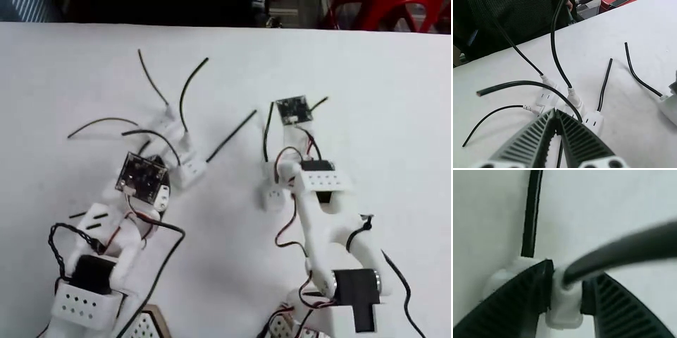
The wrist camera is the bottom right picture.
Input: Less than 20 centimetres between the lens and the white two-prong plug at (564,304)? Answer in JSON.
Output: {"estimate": true}
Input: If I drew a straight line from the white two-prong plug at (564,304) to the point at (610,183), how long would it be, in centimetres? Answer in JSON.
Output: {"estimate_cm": 6.3}
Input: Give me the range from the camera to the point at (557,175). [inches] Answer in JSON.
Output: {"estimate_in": 5.9}
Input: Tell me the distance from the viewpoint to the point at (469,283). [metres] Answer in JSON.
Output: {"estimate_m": 0.156}
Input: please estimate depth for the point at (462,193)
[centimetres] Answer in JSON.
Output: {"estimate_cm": 15.1}
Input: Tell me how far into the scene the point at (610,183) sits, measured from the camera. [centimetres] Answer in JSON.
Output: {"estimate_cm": 15.1}
